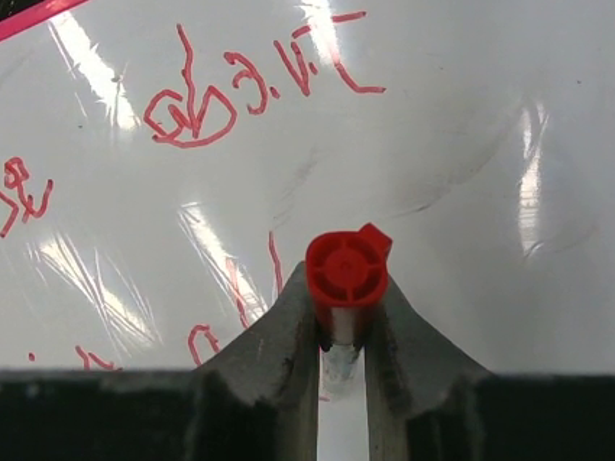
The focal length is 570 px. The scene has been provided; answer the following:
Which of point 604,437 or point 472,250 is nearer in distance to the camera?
point 604,437

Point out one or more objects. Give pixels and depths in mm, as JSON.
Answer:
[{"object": "red marker", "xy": [348, 265], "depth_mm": 99}]

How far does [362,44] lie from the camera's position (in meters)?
0.20

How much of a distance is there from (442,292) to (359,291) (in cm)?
13.0

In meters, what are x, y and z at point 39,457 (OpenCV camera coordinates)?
(-0.015, 0.013, 0.033)

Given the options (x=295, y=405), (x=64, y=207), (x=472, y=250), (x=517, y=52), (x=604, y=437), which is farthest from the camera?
(x=64, y=207)

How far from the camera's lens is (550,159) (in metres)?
0.20

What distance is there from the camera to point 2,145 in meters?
0.23

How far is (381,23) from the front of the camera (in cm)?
19.8

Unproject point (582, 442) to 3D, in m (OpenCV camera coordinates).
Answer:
(0.015, 0.012, 0.031)

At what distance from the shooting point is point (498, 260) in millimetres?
213

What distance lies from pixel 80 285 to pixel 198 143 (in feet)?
0.26

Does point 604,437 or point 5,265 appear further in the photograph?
point 5,265

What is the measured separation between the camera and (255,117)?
215mm

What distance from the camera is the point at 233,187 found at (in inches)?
8.80

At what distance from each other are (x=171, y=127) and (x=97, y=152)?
1.26 inches

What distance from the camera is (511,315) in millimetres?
217

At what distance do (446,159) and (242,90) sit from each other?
0.264ft
